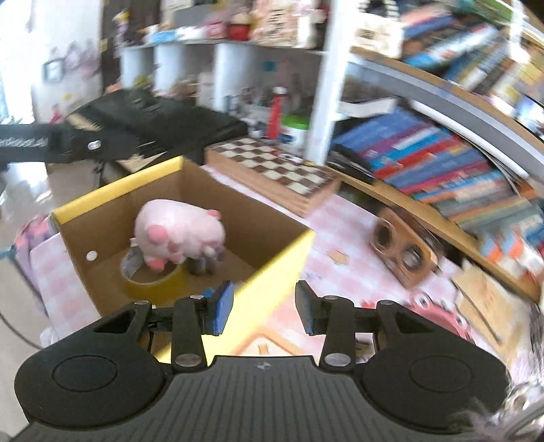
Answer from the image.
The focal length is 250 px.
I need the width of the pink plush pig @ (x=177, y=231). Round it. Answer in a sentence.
The estimated width of the pink plush pig @ (x=177, y=231) is 3 inches.

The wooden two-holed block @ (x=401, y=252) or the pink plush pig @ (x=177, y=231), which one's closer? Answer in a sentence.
Of the two, the pink plush pig @ (x=177, y=231) and the wooden two-holed block @ (x=401, y=252), the one nearest the camera is the pink plush pig.

